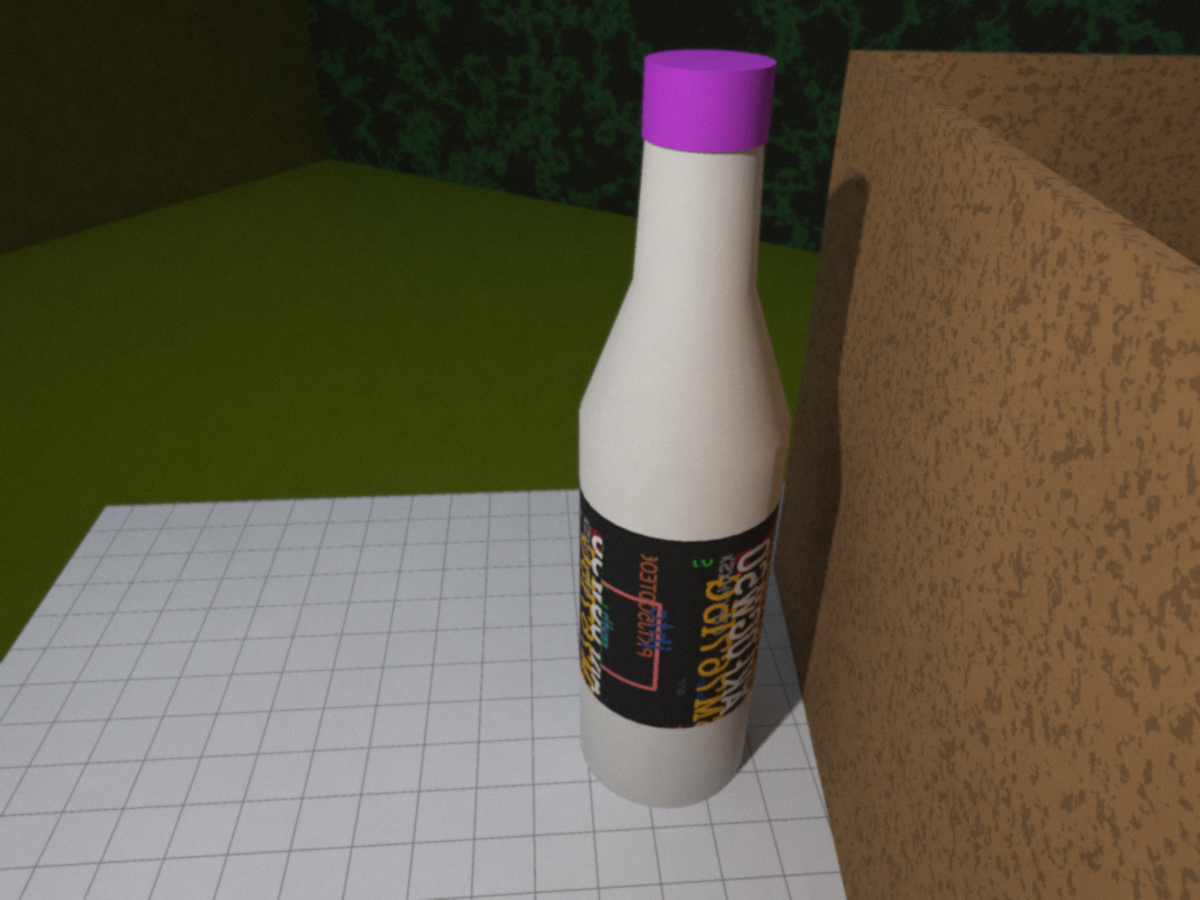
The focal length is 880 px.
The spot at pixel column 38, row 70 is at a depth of 3.1 meters.
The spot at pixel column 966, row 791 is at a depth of 0.2 meters.
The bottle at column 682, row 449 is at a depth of 0.2 meters.
